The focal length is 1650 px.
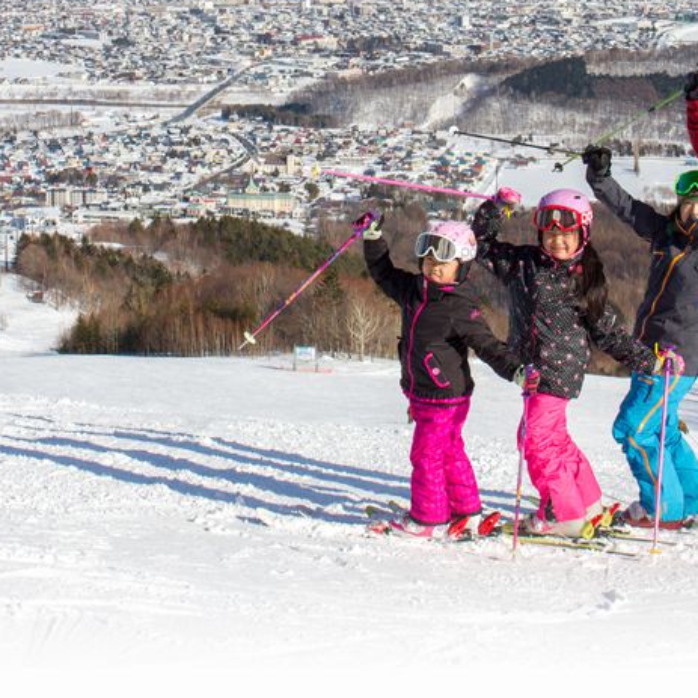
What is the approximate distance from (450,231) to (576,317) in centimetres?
48

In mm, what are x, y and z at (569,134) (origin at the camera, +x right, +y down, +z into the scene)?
(6220, -6043, 46355)

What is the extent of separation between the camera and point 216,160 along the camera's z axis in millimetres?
44789

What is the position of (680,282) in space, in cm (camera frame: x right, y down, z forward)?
(106, -21, 524)

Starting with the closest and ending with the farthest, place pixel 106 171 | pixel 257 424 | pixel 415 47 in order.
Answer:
1. pixel 257 424
2. pixel 106 171
3. pixel 415 47

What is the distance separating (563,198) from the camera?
5051 mm

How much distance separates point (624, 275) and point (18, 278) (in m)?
9.07

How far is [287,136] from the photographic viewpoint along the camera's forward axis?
48615mm

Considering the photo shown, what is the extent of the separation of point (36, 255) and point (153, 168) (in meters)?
17.7

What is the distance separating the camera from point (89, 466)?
7.00 m

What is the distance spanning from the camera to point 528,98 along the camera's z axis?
5225 centimetres

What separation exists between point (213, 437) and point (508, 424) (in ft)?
6.97

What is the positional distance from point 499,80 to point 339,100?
20.2 feet

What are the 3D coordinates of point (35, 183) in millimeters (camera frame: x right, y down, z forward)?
(-7824, -4138, 41218)

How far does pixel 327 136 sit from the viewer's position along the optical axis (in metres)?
48.2

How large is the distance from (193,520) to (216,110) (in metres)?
50.1

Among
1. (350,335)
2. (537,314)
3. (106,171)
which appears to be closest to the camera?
(537,314)

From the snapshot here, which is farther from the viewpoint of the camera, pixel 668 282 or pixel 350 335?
pixel 350 335

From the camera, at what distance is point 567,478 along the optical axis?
5459mm

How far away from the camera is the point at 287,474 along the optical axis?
7.02 m

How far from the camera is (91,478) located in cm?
669

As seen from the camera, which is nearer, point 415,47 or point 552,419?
point 552,419

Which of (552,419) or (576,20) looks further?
(576,20)
